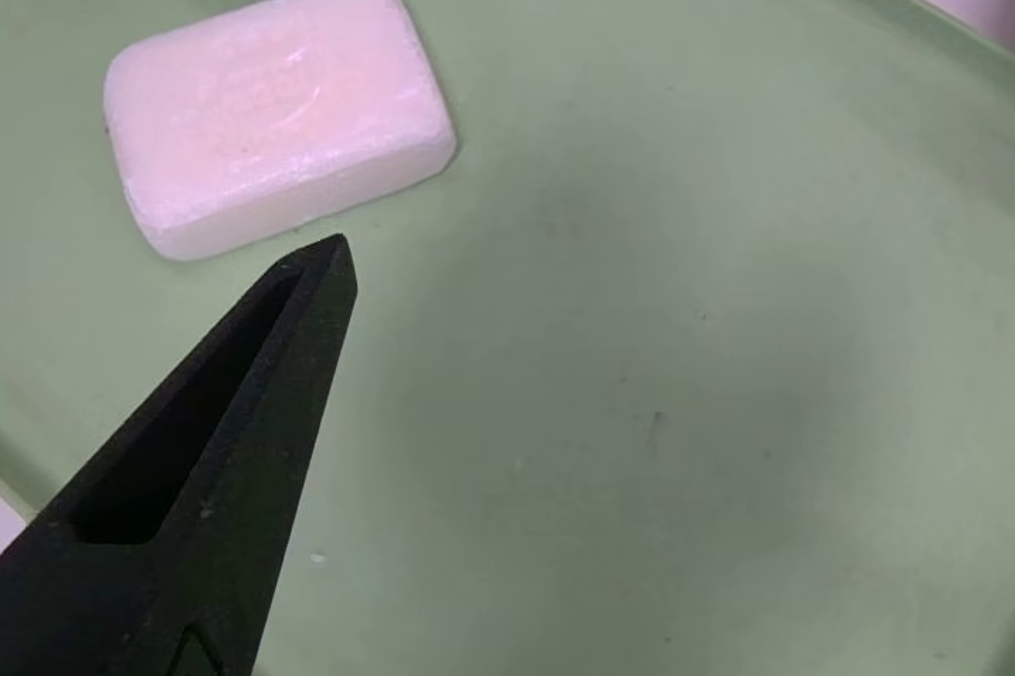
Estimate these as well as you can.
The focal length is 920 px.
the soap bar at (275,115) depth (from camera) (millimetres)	242
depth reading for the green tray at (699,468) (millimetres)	240
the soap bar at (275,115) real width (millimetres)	85
